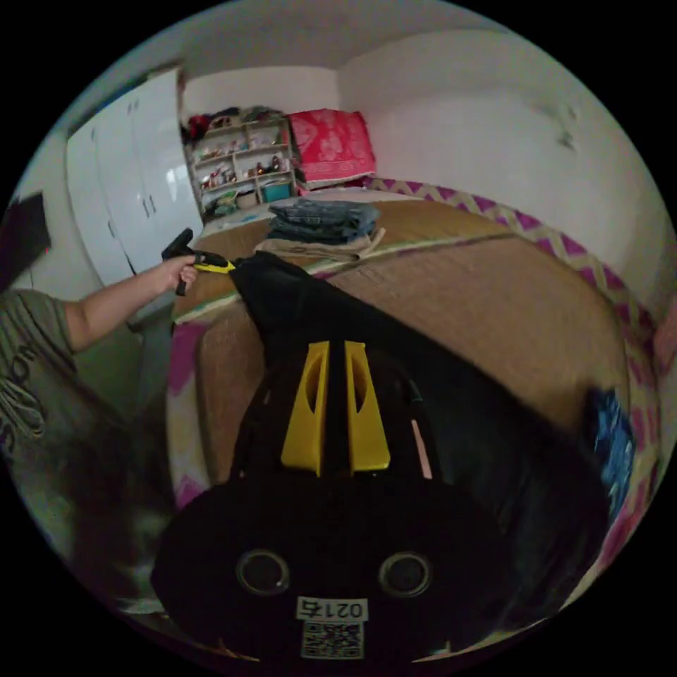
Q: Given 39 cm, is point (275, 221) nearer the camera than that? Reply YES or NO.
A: NO
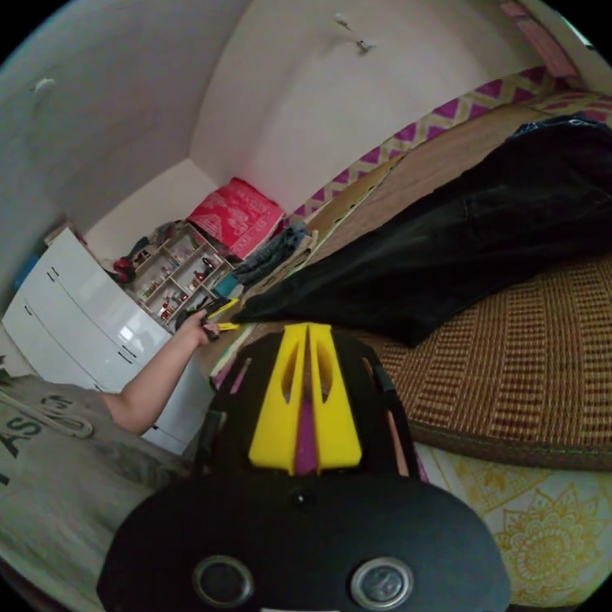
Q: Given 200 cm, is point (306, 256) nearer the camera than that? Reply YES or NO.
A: YES
